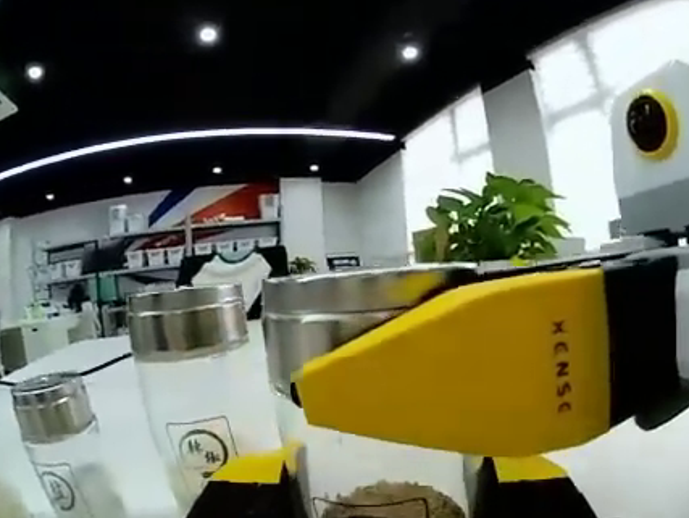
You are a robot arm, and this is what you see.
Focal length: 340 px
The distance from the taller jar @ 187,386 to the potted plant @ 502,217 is seventy-six centimetres.
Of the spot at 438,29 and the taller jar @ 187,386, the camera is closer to the taller jar @ 187,386.
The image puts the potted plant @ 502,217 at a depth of seventy-two centimetres.
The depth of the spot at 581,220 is two hundred centimetres.
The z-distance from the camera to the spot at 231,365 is twelve centimetres.
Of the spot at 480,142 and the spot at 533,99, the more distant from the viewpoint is the spot at 480,142.
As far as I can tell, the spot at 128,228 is four hundred fifty-one centimetres from the camera.
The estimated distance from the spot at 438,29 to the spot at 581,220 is two hundred four centimetres.
